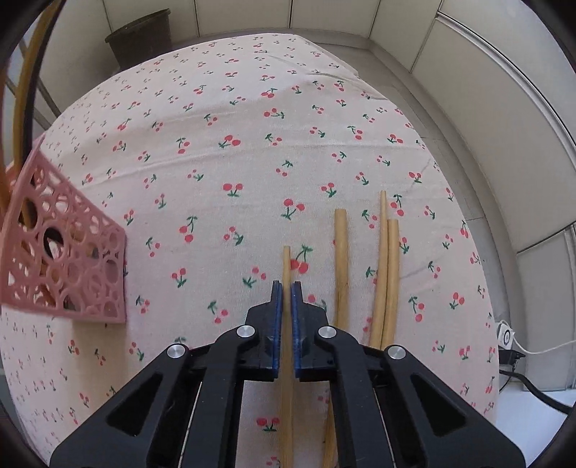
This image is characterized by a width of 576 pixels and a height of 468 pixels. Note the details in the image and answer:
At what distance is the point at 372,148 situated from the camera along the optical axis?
6.79 inches

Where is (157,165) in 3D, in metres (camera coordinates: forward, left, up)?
(0.152, 0.106, 0.056)

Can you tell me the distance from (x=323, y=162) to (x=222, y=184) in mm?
76

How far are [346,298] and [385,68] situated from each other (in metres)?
1.107

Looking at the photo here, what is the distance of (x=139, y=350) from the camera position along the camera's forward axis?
0.104m

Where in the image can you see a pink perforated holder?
[68, 259]

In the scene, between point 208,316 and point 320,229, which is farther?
point 320,229

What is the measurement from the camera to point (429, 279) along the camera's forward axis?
13.4cm

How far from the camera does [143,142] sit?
15.8 centimetres

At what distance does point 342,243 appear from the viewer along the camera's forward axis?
0.135m

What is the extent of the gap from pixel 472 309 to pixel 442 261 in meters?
0.053

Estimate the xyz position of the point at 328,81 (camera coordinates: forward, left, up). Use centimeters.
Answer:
(19.8, -4.4, 16.8)

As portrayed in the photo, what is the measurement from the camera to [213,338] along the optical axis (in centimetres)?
11.3

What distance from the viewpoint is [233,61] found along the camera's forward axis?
20.7 centimetres

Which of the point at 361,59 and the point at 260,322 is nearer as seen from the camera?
the point at 260,322

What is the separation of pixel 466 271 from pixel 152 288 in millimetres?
234

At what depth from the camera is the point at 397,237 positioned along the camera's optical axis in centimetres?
13.9

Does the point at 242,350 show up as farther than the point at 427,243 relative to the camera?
No

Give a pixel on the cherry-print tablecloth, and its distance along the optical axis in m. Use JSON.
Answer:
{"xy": [234, 144], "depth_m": 0.161}
